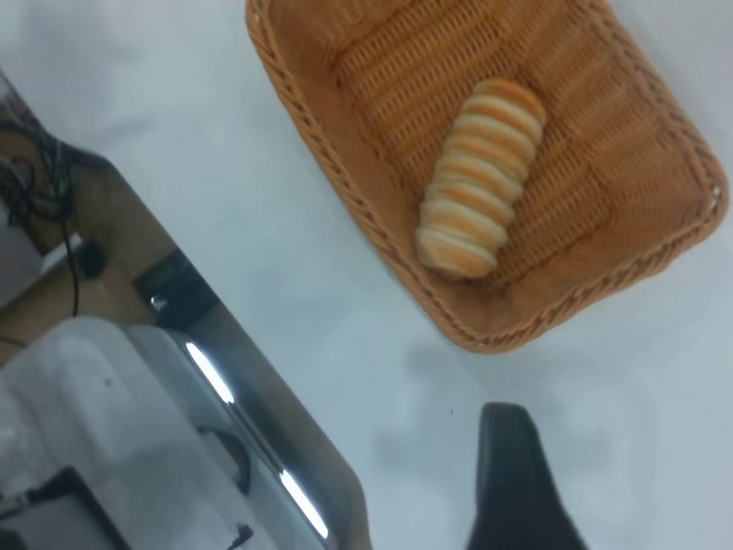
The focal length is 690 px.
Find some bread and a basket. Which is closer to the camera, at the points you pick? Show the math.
Bread: pixel (489, 149), depth ≈ 47.0 cm
Basket: pixel (372, 77), depth ≈ 52.7 cm
Compare the depths: 47.0 < 52.7
Closer to the camera: bread
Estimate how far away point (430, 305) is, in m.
0.431
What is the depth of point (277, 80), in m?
0.447
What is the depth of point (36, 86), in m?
0.564
